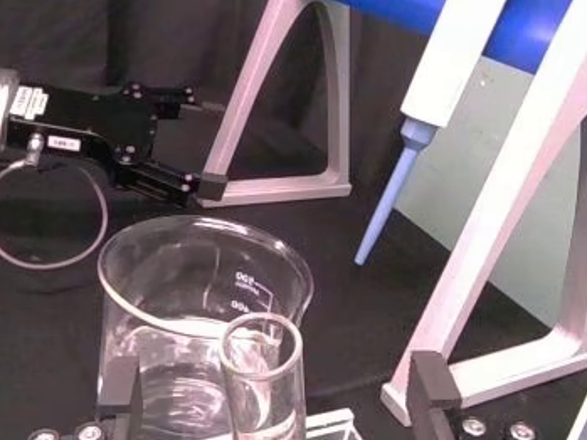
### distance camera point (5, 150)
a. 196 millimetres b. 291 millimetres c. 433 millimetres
c. 433 millimetres

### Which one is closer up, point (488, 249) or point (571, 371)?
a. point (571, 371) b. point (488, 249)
b. point (488, 249)

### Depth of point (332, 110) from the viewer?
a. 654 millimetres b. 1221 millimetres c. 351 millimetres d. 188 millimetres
a. 654 millimetres

